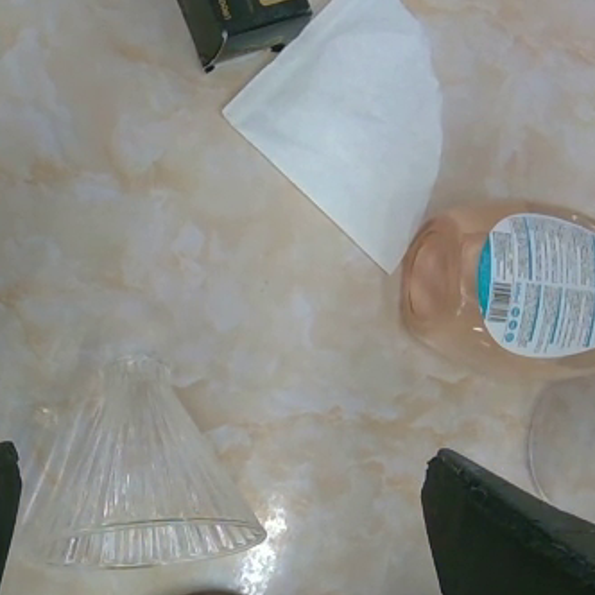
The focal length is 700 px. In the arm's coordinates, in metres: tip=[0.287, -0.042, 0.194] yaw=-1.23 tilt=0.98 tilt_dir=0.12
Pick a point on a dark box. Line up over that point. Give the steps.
Dark box: at (244, 4)
Where the gripper would land: (96, 448)
Offset right in the picture: about 0.054 m
Offset up in the picture: about 0.192 m
Picture right, in the arm's axes = (cos(yaw), sin(yaw)) = (cos(-1.23), sin(-1.23)) = (0.334, -0.942)
Picture up, in the arm's axes = (-sin(yaw), cos(yaw)) = (0.942, 0.334)
Move = offset right * picture right + offset up * picture up = 0.054 * (0.334, -0.942) + 0.192 * (0.942, 0.334) = (0.199, 0.013) m
New position = tip + move = (0.287, -0.042) + (0.199, 0.013) = (0.486, -0.029) m
Length of the move = sqrt(0.199^2 + 0.013^2) = 0.199 m
Lined up before moving (within 0.02 m)? 0.199 >= 0.02, so no
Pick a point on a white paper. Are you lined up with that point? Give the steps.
White paper: at (343, 112)
Where the gripper would land: (96, 448)
Offset right in the picture: about 0.120 m
Offset up in the picture: about 0.169 m
Picture right, in the arm's axes = (cos(yaw), sin(yaw)) = (cos(-1.23), sin(-1.23)) = (0.334, -0.942)
Picture up, in the arm's axes = (-sin(yaw), cos(yaw)) = (0.942, 0.334)
Move = offset right * picture right + offset up * picture up = 0.120 * (0.334, -0.942) + 0.169 * (0.942, 0.334) = (0.199, -0.057) m
New position = tip + move = (0.287, -0.042) + (0.199, -0.057) = (0.486, -0.099) m
Length of the move = sqrt(0.199^2 + (-0.057)^2) = 0.207 m
Lined up (within 0.02 m)? 0.207 >= 0.02, so no
